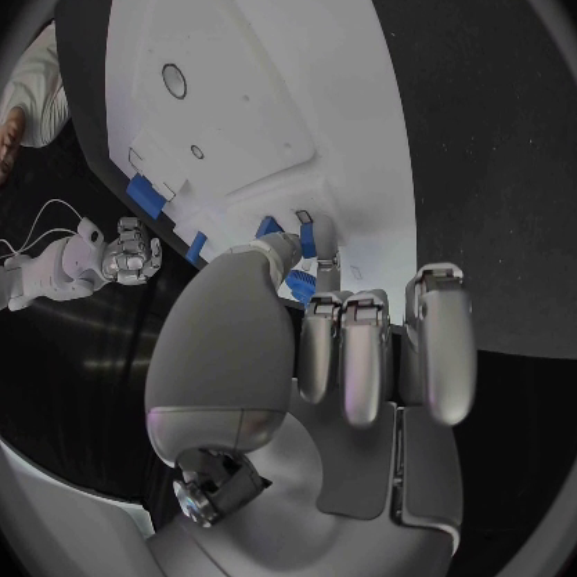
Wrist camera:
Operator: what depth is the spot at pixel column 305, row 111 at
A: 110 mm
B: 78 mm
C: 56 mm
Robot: B
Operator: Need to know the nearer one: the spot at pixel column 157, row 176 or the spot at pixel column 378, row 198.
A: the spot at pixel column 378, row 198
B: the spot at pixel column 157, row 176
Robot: A
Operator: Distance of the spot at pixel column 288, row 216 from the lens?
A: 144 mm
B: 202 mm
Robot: A
